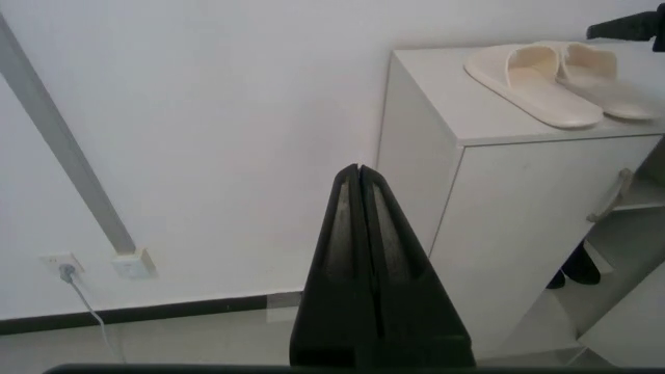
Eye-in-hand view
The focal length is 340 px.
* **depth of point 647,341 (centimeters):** 58.8
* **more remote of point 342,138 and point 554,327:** point 554,327
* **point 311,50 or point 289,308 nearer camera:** point 311,50
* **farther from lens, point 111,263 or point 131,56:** point 111,263
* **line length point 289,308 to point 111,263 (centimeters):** 40.7
